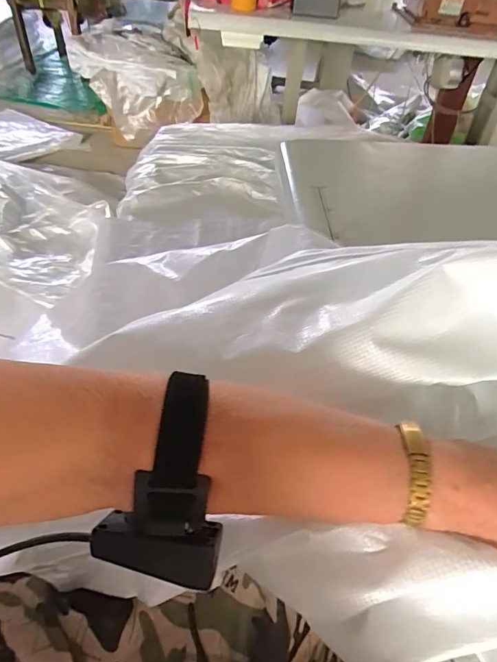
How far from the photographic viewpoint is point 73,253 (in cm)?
137.5

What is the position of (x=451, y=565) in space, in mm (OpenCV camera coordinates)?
(102, 117, 227)

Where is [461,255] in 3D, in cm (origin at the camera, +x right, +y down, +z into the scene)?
(14.8, -5.3, 30.0)

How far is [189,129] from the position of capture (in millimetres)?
1099

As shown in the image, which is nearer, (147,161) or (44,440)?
(44,440)

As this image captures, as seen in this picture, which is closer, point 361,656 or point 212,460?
point 212,460

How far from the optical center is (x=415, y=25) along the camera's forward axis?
109.5 centimetres

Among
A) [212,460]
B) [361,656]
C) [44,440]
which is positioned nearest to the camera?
[44,440]

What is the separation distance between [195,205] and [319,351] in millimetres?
735

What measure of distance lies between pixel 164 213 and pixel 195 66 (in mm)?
962

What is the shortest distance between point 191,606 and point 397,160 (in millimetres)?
622

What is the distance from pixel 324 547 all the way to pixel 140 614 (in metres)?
0.227

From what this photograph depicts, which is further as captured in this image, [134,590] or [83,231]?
[83,231]

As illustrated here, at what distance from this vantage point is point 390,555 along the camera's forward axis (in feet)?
0.802

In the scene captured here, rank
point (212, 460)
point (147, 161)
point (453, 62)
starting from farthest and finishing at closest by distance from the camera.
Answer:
point (453, 62), point (147, 161), point (212, 460)

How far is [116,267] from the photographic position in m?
0.741

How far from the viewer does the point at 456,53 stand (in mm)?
1223

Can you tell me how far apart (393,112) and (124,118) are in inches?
52.84

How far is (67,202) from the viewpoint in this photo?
150.6 centimetres

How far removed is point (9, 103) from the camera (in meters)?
2.016

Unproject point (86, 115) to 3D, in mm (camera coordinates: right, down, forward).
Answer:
(-715, -962, 1952)

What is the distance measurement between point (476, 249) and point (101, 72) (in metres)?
1.692

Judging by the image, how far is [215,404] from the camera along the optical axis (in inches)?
8.81
